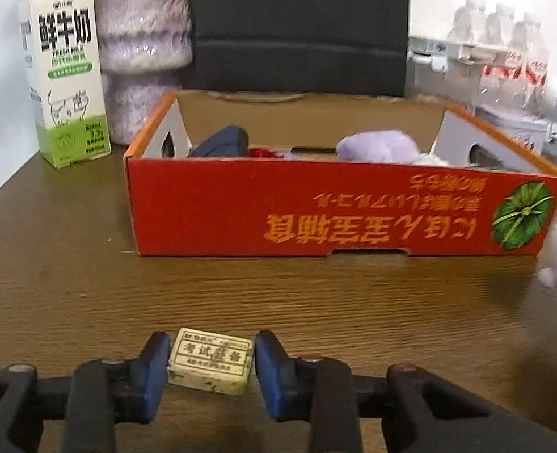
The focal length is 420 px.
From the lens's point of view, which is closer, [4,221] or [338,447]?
[338,447]

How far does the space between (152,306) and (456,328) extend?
18.0 centimetres

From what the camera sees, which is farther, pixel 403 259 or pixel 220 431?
pixel 403 259

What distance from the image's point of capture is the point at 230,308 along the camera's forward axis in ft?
0.781

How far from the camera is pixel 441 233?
28.8 centimetres

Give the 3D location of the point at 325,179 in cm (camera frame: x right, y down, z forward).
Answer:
(2.9, -2.8, 25.8)

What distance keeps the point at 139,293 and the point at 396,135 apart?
0.234 m

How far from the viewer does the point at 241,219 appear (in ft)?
0.878

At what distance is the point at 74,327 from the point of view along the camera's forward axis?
8.33 inches

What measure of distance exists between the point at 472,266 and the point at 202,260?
0.642ft

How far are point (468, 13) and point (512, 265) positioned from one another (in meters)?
0.442

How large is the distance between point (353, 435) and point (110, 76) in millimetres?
494

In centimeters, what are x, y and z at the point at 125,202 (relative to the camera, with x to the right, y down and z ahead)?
(-13.2, -2.2, 35.0)

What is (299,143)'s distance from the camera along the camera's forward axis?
480 millimetres

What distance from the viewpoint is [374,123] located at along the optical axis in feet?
1.556

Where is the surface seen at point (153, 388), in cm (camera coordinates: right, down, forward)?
(-3.2, 4.3, 10.3)

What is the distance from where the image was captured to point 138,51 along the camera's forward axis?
0.419m

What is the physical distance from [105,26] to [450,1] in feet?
1.642

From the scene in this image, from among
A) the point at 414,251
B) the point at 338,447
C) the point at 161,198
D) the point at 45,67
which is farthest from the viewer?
the point at 45,67

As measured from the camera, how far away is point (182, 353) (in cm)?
17.8

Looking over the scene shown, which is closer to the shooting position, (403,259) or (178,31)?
(403,259)

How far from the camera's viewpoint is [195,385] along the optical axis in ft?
0.575

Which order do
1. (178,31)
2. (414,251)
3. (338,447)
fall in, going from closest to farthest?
(338,447)
(414,251)
(178,31)
